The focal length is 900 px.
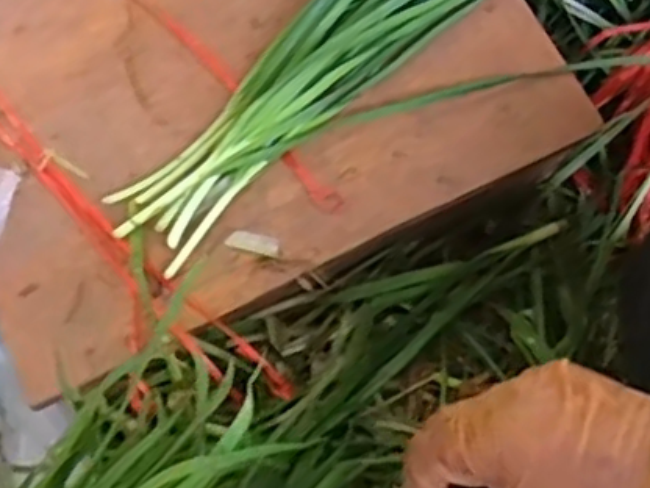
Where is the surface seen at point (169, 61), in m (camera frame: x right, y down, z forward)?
(-0.118, -0.138, 0.682)

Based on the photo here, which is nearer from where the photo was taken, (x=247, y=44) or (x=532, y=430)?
(x=532, y=430)

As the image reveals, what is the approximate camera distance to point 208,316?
62.5 centimetres

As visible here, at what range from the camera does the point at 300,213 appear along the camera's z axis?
2.113 feet

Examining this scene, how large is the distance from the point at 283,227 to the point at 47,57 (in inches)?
9.23

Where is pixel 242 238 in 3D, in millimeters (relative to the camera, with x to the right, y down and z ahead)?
(-58, -4, 641)

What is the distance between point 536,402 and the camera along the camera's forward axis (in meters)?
0.398

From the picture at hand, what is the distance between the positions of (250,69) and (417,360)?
0.254 meters

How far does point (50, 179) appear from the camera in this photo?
2.174ft

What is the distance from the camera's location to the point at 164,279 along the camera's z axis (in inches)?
25.08

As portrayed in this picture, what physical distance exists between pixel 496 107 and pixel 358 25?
11.9 cm

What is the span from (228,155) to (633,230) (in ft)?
1.264

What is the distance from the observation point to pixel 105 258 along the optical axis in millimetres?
642

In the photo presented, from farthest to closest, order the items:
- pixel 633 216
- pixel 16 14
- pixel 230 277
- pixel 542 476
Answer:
1. pixel 633 216
2. pixel 16 14
3. pixel 230 277
4. pixel 542 476

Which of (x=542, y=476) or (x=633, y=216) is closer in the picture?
(x=542, y=476)

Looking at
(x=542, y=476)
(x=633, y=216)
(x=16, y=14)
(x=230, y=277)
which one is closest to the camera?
(x=542, y=476)

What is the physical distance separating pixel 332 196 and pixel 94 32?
23.2 cm

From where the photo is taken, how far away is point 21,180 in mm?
663

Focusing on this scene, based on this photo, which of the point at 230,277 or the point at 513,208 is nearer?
the point at 230,277

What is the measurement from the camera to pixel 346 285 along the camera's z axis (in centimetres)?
73.9

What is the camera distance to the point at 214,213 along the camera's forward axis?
643mm

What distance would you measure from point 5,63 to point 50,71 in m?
0.036

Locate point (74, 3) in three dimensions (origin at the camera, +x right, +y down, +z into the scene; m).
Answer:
(-0.197, -0.189, 0.708)
